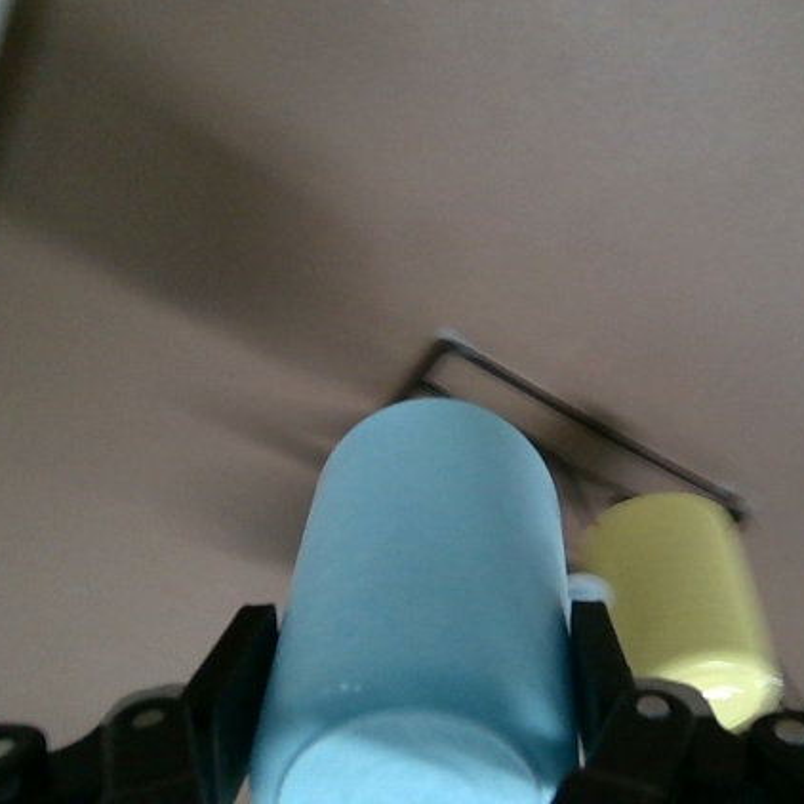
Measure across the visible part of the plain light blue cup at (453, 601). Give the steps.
True size ≈ 5.5 cm
Opposite edges: (290, 601), (564, 601)
Size in pixels = 564 - 290 = 274 px
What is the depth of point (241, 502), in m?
0.42
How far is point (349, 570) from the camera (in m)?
0.14
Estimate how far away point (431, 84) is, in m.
0.33
